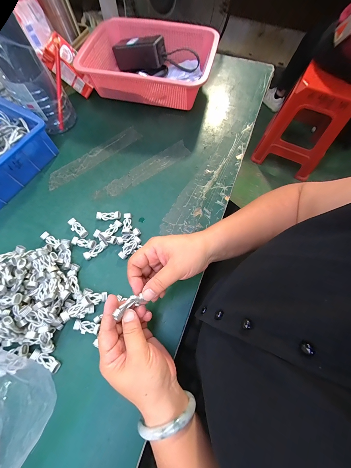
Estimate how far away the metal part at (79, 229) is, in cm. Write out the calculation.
Edge pixels: (69, 220), (86, 237)
True size ≈ 4.5 cm
Size in the image = sqrt((86 - 69)^2 + (237 - 220)^2) = 24 px
Focal length ≈ 190 px
Distance from the camera = focal length * true size / size in the image = 190 * 4.5 / 24 = 35.6 cm
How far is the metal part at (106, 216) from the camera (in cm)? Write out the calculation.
Edge pixels: (95, 216), (120, 215)
True size ≈ 4.8 cm
Size in the image = sqrt((120 - 95)^2 + (216 - 215)^2) = 25 px
Distance from the camera = focal length * true size / size in the image = 190 * 4.8 / 25 = 36.5 cm
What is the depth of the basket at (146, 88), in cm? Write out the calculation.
Edge pixels: (77, 52), (210, 72)
True size ≈ 33.3 cm
Size in the image = sqrt((210 - 77)^2 + (72 - 52)^2) = 134 px
Distance from the camera = focal length * true size / size in the image = 190 * 33.3 / 134 = 47.2 cm
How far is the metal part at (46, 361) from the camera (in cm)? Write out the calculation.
Edge pixels: (32, 352), (58, 369)
True size ≈ 4.5 cm
Size in the image = sqrt((58 - 32)^2 + (369 - 352)^2) = 31 px
Distance from the camera = focal length * true size / size in the image = 190 * 4.5 / 31 = 27.6 cm
